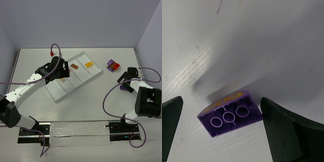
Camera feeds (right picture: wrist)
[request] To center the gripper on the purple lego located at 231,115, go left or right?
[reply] Looks like right.
